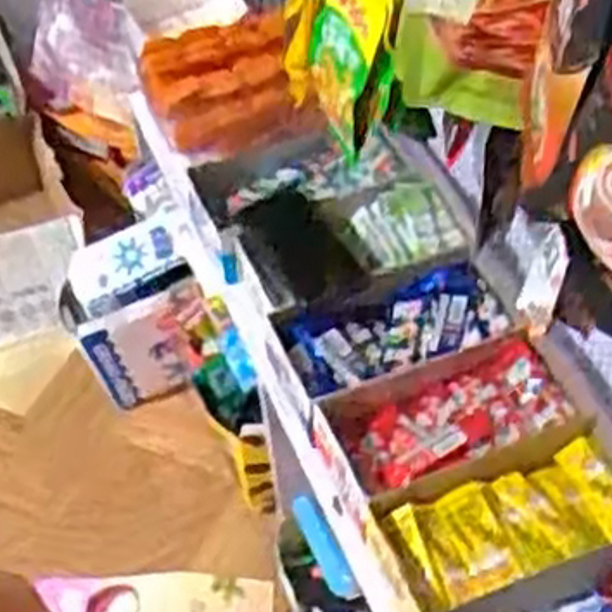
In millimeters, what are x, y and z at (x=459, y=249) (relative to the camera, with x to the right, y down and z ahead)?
(153, -56, 1205)

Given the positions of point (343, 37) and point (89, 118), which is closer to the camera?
point (343, 37)

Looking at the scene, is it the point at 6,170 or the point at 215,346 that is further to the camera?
the point at 6,170

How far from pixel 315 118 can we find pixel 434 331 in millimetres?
264

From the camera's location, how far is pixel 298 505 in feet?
3.695

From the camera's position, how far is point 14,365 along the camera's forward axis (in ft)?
5.143

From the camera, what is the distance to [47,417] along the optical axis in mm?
1531

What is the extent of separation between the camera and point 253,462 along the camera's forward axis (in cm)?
141.9

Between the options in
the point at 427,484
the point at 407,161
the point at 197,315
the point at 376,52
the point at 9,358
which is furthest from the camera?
the point at 9,358

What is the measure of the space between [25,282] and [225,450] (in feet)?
1.173

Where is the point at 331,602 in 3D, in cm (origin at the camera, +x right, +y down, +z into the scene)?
(2.4, 28.0, 114.2)

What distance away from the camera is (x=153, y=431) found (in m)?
1.502

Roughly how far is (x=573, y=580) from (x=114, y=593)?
1.482ft

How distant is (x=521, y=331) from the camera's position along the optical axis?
1.114 m

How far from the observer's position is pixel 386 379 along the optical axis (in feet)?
3.688

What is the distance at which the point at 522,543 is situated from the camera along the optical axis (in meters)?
1.012

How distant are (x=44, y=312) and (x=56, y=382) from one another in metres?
0.109

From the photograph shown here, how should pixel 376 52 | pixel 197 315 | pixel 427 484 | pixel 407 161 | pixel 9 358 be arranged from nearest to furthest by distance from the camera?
1. pixel 376 52
2. pixel 427 484
3. pixel 407 161
4. pixel 197 315
5. pixel 9 358

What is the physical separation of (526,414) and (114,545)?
611 millimetres

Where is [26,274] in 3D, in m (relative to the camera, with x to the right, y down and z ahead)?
(-0.356, -0.041, 1.581)

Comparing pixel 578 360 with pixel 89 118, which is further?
pixel 89 118

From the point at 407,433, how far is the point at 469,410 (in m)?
0.061

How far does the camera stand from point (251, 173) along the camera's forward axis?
1.305 metres
